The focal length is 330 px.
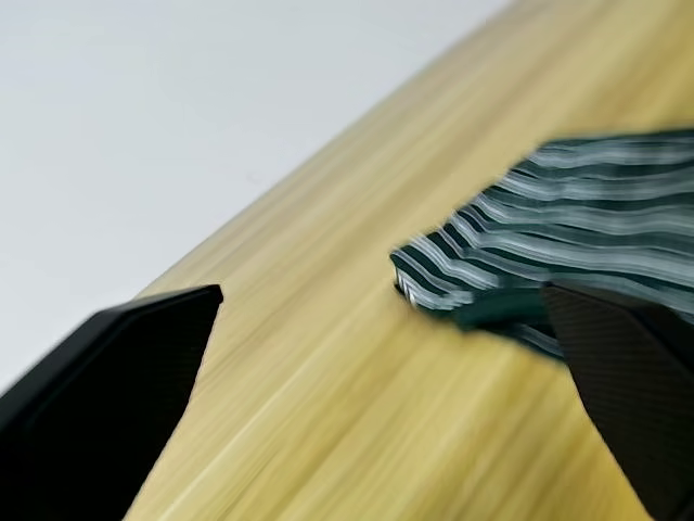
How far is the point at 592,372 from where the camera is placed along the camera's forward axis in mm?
74

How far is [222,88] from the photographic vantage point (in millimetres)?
613

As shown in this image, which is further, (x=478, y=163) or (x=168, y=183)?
(x=168, y=183)

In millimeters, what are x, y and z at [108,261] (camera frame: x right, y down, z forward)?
(-446, -32, 592)

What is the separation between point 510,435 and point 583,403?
0.306 ft

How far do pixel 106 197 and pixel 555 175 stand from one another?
665mm

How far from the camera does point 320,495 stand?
0.595 feet

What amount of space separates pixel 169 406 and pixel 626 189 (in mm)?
305

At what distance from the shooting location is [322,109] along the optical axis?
2.356ft

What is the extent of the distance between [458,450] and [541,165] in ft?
0.87

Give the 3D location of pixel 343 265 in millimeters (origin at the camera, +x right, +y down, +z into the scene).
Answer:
(-14, -14, 351)

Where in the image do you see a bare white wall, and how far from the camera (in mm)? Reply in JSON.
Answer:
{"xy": [163, 109], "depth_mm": 574}

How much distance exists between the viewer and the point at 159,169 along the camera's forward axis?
1.955 feet

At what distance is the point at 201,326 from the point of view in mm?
83

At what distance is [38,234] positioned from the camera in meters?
0.53

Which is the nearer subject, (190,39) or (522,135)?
(522,135)

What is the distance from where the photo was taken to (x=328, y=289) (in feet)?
1.08

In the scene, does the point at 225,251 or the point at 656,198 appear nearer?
the point at 656,198
